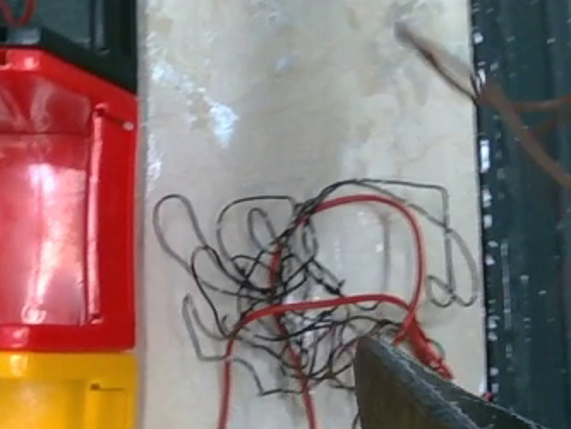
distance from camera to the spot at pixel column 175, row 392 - 32cm.
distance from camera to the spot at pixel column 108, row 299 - 29cm.
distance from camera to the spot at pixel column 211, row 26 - 37cm.
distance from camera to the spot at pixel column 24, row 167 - 33cm.
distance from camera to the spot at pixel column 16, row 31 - 26cm.
